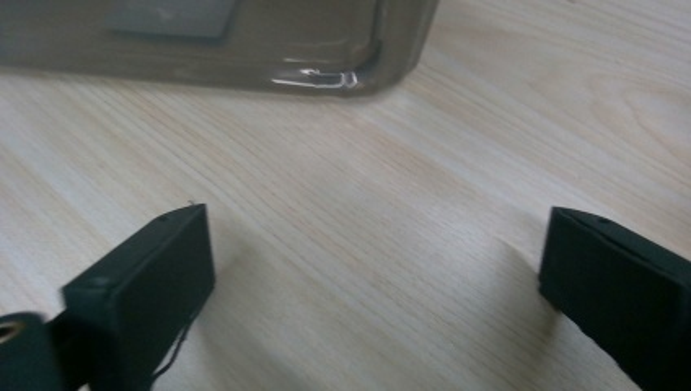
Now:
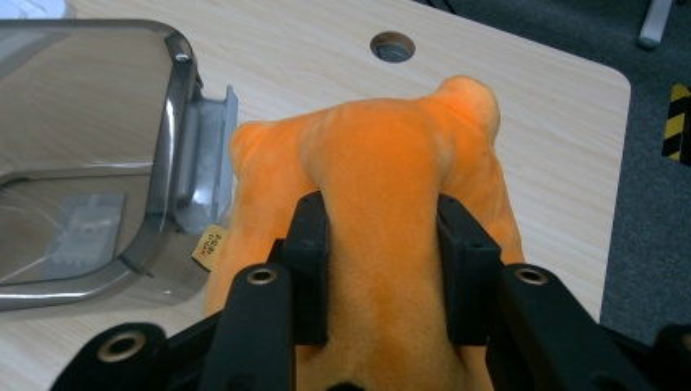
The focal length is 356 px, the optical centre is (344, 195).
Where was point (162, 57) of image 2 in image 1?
out of view
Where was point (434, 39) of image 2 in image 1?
out of view
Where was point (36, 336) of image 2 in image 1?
[75, 113]
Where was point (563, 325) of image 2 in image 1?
on the gripper
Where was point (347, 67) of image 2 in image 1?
out of view
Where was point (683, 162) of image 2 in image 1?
out of view
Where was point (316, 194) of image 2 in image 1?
out of view
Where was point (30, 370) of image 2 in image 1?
[51, 165]
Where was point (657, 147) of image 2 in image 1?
out of view
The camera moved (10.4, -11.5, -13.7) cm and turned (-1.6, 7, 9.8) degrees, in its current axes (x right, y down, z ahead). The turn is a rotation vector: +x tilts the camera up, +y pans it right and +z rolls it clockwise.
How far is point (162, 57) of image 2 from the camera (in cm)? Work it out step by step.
Match in image 1: out of view, so can't triangulate
Depth by eye: about 21.4 cm
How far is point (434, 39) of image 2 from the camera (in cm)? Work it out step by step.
Match in image 1: out of view, so can't triangulate
Depth by eye: about 39.6 cm
